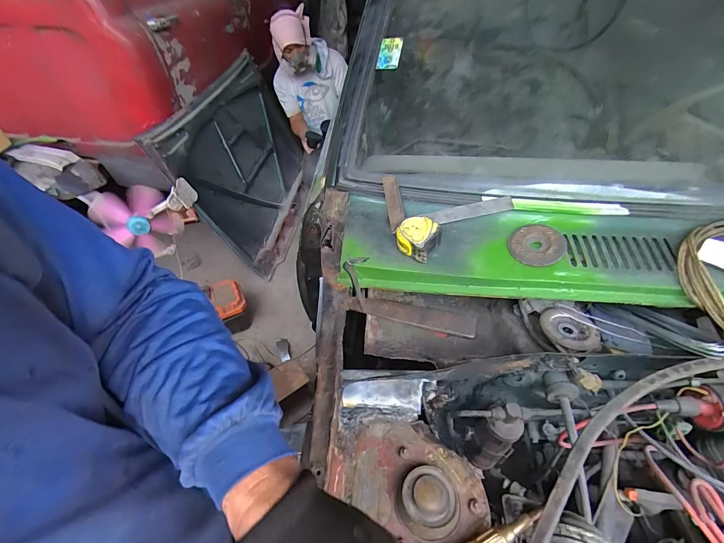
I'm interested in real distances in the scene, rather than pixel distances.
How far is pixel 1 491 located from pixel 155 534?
13.9cm

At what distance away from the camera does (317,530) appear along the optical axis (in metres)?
0.207

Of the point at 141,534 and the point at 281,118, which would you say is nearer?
the point at 141,534

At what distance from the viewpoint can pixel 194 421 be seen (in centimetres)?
25.4

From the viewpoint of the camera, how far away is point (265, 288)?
188.1 cm

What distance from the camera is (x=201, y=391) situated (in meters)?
0.267

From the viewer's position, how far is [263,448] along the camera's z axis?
249mm

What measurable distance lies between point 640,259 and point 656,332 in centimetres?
12.0

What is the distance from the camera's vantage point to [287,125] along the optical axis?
2.104 metres

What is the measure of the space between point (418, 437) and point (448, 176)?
1.554 ft

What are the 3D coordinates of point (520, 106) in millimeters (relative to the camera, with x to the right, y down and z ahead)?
(290, -303, 636)

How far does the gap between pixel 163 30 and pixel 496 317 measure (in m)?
1.572

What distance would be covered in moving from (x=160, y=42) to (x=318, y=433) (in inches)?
62.70

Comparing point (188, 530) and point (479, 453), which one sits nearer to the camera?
point (188, 530)

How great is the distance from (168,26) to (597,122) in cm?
153.1

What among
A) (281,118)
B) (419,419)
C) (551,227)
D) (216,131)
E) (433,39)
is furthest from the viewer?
(281,118)

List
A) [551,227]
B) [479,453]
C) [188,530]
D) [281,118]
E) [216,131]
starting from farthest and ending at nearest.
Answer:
[281,118] > [216,131] > [479,453] > [551,227] > [188,530]

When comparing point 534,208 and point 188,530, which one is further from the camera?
point 534,208

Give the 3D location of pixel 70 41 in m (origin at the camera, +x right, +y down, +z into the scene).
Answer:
(-1.079, -0.851, 1.283)

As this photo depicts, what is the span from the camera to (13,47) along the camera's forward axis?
130.1 cm

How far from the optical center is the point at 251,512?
21.8 centimetres

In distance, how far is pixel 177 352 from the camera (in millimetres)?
281

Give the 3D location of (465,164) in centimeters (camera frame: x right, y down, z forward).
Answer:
(21.2, -22.1, 71.3)
